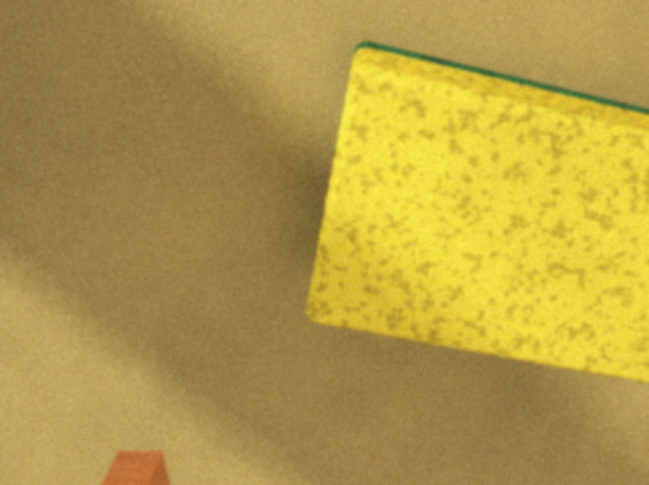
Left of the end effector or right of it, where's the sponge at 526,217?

right

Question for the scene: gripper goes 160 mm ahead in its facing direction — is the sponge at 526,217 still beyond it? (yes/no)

no

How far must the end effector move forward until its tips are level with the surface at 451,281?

0.076 m

